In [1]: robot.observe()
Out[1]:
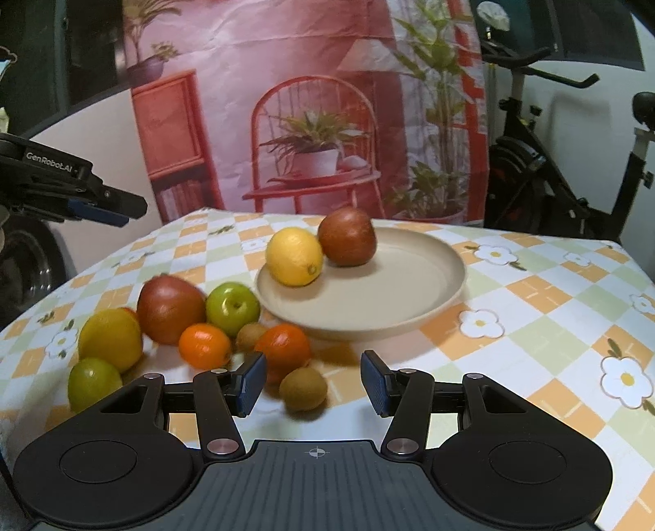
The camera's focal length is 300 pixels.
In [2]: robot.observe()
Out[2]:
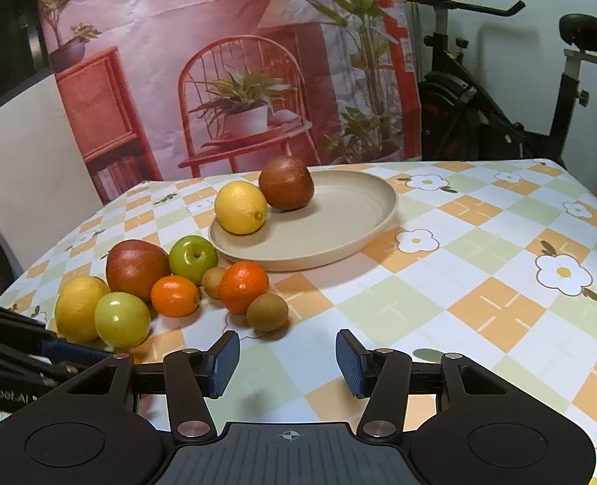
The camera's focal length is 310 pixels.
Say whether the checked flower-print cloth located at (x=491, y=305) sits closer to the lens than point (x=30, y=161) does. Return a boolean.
True
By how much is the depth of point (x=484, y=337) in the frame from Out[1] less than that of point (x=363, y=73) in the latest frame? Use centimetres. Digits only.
82.2
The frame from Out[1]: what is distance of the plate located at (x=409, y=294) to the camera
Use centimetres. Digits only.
26.4
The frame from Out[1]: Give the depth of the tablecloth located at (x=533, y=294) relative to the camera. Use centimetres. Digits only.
23.7
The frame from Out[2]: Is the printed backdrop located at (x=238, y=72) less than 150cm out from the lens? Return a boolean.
True
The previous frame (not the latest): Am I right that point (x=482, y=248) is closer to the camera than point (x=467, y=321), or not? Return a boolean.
False
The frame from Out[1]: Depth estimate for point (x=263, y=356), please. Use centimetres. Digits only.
13.2
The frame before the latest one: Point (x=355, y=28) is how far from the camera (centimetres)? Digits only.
70.8
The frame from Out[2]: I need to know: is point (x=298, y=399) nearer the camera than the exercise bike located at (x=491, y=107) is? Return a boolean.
True
